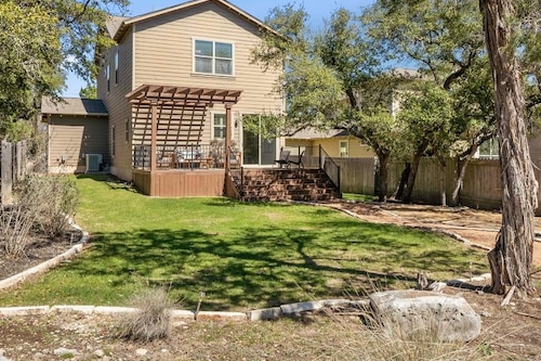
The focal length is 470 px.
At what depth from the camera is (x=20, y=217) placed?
24.2 feet

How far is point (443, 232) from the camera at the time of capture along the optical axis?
971cm

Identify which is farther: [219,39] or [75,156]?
[75,156]

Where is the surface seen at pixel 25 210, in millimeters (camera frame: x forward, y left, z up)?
(7383, 3812, -469)

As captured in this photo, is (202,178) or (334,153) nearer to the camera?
(202,178)

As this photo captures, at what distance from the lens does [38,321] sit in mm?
4538

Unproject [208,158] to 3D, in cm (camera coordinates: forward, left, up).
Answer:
(1687, 223, 78)

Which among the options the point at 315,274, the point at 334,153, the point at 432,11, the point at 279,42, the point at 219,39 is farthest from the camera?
the point at 334,153

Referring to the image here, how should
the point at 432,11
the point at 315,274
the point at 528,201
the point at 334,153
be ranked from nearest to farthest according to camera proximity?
the point at 528,201, the point at 315,274, the point at 432,11, the point at 334,153

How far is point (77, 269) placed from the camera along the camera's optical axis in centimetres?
657

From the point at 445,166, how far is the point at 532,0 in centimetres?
1070

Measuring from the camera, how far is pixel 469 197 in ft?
51.2

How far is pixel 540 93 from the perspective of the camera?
12.5 m

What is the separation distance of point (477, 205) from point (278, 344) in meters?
13.0

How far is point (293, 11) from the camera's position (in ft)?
49.3

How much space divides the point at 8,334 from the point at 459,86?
42.7 feet

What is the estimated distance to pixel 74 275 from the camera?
6229 mm

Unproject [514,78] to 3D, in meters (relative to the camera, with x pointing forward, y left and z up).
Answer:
(5.09, -2.70, 1.13)

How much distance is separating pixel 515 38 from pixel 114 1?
17.8 metres

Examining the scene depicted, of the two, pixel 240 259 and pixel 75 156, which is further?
pixel 75 156

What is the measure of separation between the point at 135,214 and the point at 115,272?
5.43 meters

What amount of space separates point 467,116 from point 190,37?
35.2 ft

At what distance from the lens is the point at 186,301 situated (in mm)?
5188
